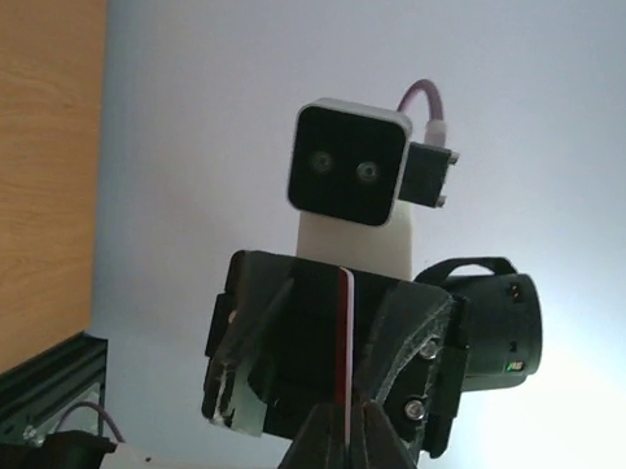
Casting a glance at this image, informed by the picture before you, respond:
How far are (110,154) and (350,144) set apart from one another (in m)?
0.70

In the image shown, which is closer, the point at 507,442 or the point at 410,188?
the point at 410,188

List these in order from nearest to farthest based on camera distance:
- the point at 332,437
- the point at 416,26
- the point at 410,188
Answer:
the point at 332,437 → the point at 410,188 → the point at 416,26

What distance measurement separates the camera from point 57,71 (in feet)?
2.10

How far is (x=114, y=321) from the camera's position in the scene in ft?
2.72

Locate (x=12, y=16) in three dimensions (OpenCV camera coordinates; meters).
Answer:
(-0.315, -0.229, 0.547)

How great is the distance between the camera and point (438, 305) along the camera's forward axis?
0.569 feet

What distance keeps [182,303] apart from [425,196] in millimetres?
693

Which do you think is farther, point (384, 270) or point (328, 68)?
point (328, 68)

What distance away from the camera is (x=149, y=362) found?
2.742 feet

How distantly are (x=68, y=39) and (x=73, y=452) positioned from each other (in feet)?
1.62

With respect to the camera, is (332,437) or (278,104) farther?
(278,104)

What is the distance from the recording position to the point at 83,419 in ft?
2.58

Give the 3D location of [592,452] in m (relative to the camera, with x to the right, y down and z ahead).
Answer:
(0.469, 0.366, 0.812)

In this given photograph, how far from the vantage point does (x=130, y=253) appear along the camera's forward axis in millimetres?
818

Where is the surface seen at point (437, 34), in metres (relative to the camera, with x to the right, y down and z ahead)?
(0.192, -0.308, 0.778)

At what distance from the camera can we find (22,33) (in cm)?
56.6

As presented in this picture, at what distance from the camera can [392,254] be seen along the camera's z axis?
0.678 feet

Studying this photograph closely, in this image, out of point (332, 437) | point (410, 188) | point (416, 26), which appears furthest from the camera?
point (416, 26)

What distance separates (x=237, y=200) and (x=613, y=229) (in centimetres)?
60.0

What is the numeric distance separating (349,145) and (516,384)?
0.18 meters

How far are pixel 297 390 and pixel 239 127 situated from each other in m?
0.66

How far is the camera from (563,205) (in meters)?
0.78
